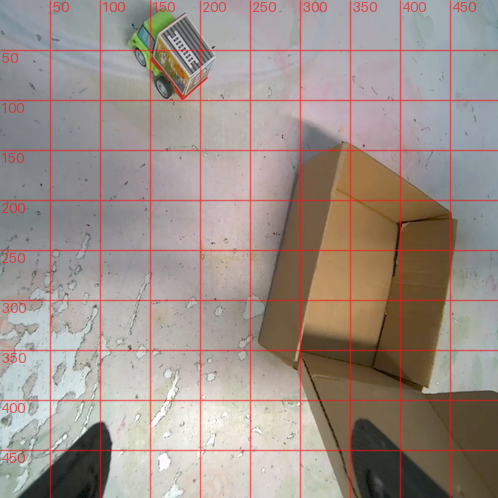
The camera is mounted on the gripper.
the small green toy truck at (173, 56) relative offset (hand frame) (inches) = left 1.2, then up 4.8, then forward 5.9
